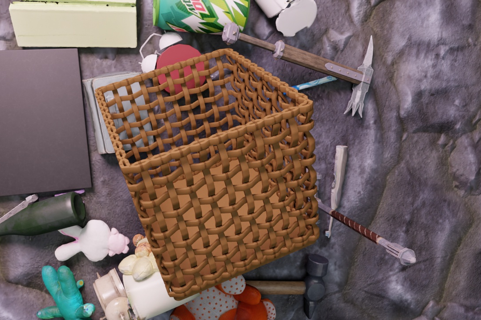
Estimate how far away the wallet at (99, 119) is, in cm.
67.5
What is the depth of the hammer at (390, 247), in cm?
63.6
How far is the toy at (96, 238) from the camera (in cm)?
70.8
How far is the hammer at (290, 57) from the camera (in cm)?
69.3
